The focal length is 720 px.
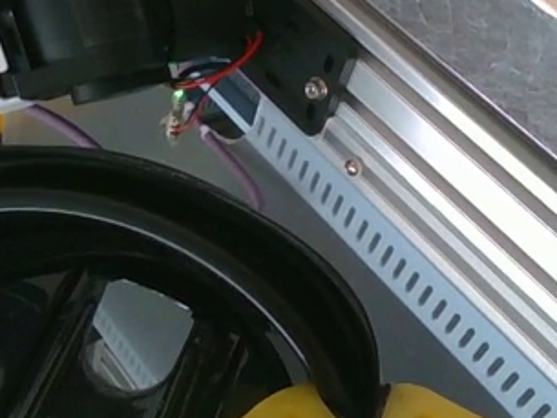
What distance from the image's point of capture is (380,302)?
0.444 metres

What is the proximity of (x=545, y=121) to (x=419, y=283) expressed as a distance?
13.5cm

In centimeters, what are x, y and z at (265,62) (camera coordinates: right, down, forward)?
(-0.7, -8.9, 43.1)

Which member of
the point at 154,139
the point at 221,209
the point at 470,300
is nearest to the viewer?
the point at 221,209

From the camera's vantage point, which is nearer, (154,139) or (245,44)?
(245,44)

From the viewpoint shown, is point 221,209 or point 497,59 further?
point 497,59

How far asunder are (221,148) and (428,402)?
0.437 m

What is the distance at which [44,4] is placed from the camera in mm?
335

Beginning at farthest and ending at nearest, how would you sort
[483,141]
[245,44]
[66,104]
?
[66,104]
[245,44]
[483,141]

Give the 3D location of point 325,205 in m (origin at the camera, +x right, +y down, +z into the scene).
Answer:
(0.031, -0.003, 0.450)

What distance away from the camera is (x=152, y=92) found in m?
0.570

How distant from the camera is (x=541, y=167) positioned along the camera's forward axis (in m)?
0.323

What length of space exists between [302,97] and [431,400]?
1.132ft

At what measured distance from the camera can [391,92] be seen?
0.377 meters

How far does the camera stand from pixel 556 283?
33.9 centimetres

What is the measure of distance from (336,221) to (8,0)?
220mm

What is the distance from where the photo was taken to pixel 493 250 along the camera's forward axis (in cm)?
36.2

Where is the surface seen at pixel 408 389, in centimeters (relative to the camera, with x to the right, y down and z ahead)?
(1.6, 2.2, 8.9)

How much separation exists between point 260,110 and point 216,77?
68 mm

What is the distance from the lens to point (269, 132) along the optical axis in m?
0.470

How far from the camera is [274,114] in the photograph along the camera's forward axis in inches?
18.07

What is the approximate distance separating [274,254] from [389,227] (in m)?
0.346

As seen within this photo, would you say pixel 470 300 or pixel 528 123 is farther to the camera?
pixel 470 300
